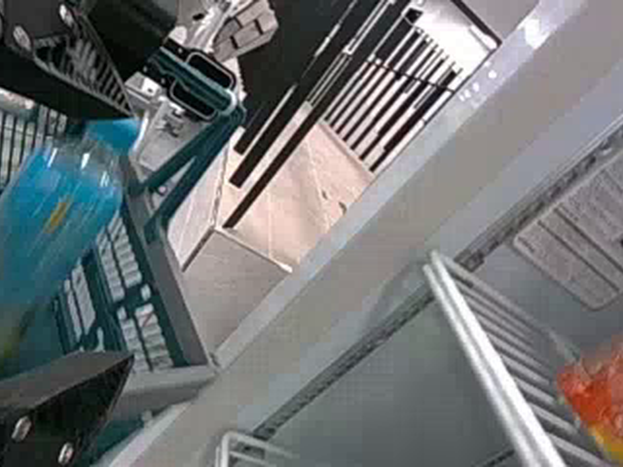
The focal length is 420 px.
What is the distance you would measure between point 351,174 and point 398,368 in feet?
8.744

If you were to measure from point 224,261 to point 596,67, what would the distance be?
3.683 ft

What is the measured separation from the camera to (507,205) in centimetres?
32.1

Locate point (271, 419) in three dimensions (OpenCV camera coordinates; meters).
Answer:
(-0.042, 0.195, 0.440)

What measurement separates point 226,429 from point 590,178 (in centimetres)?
40.4

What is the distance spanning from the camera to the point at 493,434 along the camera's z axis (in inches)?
19.52

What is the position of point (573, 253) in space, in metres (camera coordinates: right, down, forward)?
(0.211, 0.016, 0.355)

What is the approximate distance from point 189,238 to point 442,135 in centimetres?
114.6

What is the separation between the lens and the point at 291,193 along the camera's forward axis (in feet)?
6.054

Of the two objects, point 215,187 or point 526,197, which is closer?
point 526,197

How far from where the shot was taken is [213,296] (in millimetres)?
1345

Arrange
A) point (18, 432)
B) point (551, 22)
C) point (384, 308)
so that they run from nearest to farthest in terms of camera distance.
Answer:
point (18, 432), point (551, 22), point (384, 308)

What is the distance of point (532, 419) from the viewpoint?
0.678 ft

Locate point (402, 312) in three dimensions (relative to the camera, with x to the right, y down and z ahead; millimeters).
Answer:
(77, 68, 371)

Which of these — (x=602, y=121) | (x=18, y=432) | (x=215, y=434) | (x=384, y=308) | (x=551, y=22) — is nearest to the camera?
(x=18, y=432)

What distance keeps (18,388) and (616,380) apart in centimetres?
27.9

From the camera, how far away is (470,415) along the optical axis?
470 mm

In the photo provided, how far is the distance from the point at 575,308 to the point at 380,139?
3631mm

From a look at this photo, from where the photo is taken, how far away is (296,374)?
1.327ft

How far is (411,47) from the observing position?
414.4cm

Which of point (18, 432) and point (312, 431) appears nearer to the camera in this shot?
point (18, 432)

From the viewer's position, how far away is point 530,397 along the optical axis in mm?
245
